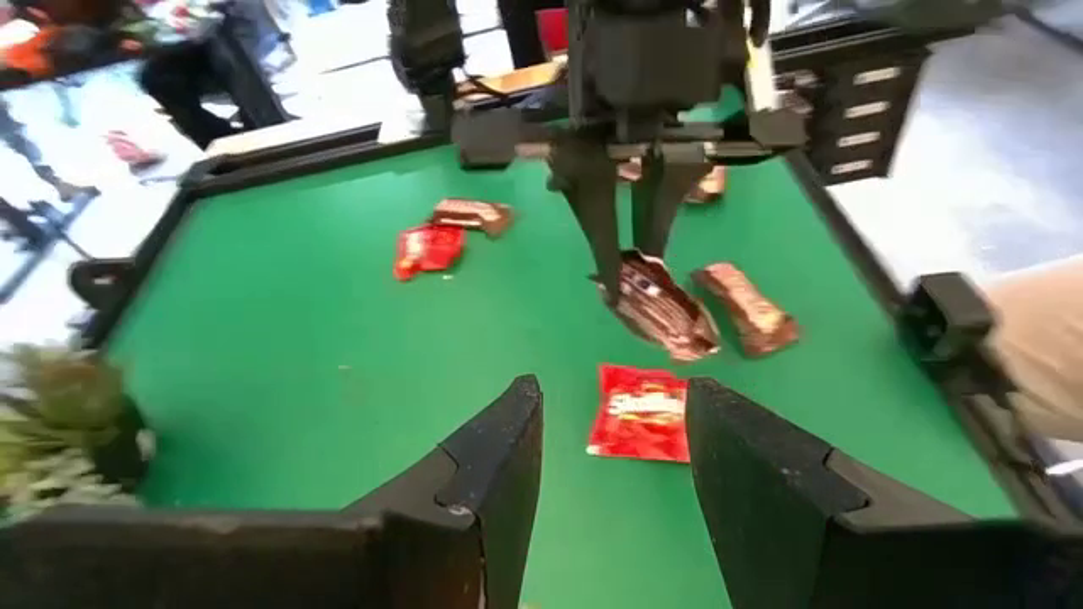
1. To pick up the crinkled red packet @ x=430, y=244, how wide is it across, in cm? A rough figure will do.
7 centimeters
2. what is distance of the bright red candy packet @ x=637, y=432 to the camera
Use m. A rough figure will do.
0.37 meters
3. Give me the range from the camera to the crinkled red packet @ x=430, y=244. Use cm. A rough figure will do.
55 centimeters
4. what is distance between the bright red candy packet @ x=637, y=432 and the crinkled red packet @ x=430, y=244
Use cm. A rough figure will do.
29 centimeters
